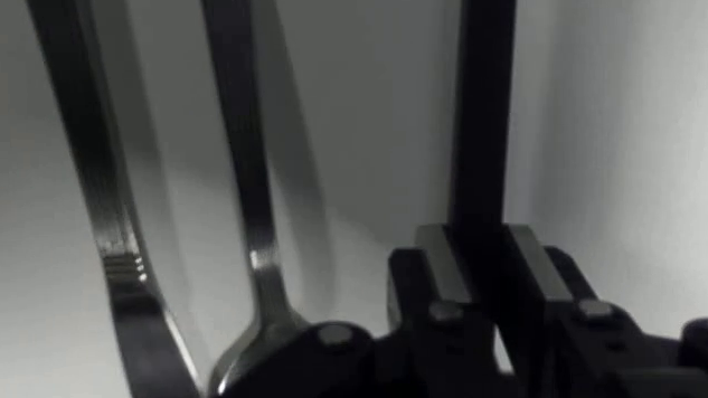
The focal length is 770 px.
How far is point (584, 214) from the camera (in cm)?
18.0
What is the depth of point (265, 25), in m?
0.170
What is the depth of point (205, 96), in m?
0.176
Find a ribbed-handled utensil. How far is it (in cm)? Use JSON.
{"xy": [58, 49], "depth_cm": 17.1}
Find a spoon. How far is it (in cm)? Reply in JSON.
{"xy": [233, 49], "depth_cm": 17.1}
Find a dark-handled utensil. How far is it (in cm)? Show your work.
Position in the image: (489, 17)
Opposite edges: (460, 21), (515, 24)
Span in pixels = √((515 − 460)² + (24 − 21)²) = 55 px
True span ≈ 1.1 cm
Depth = focal length × true span ÷ span in pixels = 770 × 1.1 ÷ 55 = 15.4 cm
